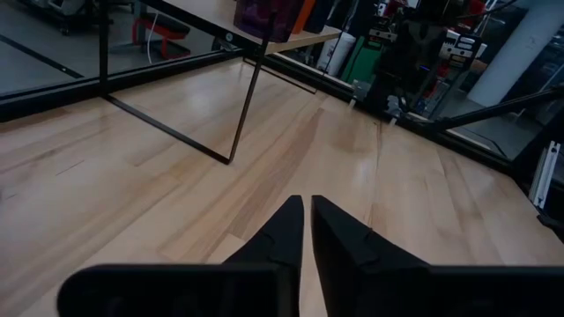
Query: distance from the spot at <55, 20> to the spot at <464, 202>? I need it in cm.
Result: Roughly 347 cm
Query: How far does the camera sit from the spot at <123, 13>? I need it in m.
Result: Roughly 3.33 m
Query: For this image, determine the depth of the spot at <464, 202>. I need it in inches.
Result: Roughly 19 in
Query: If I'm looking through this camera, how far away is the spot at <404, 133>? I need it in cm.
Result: Roughly 68 cm
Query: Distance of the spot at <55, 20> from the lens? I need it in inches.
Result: Roughly 102 in
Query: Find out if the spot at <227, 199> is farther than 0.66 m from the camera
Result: No
